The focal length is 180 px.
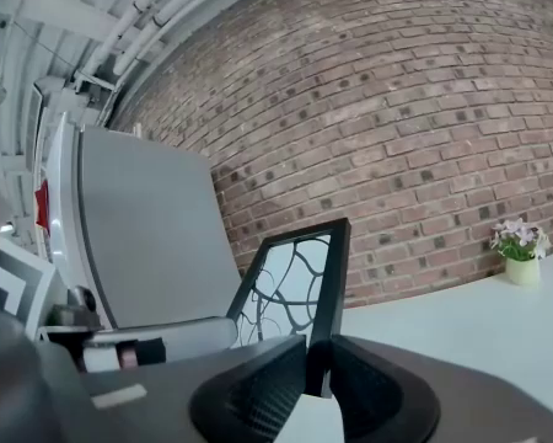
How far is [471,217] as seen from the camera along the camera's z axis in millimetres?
404

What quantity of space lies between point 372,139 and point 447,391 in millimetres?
675

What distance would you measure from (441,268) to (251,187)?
2.580 feet

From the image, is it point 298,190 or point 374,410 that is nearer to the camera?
point 374,410

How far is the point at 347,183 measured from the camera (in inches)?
23.64

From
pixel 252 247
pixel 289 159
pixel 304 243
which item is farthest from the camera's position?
pixel 252 247

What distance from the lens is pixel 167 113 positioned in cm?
102.9

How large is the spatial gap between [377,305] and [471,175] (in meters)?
0.561

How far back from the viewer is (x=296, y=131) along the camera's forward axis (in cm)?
67.2

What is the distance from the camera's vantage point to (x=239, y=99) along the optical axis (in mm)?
783

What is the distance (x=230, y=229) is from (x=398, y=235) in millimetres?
685

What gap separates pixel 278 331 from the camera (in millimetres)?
128

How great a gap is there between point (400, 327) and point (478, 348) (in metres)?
0.214

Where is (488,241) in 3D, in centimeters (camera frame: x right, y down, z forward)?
(70.2, 4.4, 37.1)

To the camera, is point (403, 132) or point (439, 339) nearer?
point (439, 339)

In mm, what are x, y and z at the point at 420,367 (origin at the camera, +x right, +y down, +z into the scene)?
(56, 59, 46)

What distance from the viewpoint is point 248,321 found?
5.75 inches

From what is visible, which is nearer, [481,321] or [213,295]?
[481,321]

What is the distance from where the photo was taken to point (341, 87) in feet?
1.921

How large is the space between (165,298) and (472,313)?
824mm

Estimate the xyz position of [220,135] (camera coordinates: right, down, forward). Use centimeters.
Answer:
(-26.2, -38.8, 83.7)

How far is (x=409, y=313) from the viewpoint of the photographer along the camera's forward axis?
0.416 metres

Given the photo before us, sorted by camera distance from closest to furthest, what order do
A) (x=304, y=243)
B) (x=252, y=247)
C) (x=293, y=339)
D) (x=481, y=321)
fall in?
(x=293, y=339) → (x=304, y=243) → (x=481, y=321) → (x=252, y=247)
